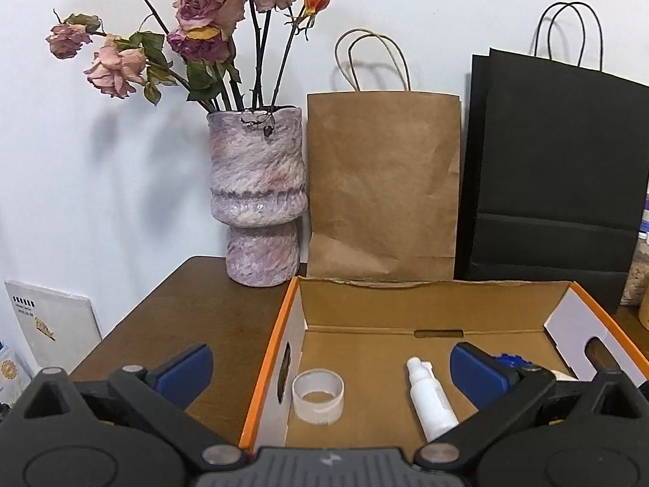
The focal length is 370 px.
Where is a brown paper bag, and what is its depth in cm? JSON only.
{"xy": [383, 151], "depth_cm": 46.3}
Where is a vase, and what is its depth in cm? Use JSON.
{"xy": [258, 178], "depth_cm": 43.8}
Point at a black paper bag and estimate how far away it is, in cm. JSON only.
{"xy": [560, 140], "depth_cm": 37.2}
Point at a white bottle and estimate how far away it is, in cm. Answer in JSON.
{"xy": [435, 415], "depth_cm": 26.6}
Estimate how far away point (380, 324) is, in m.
0.411
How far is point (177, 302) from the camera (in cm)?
47.1
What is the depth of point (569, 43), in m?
0.405
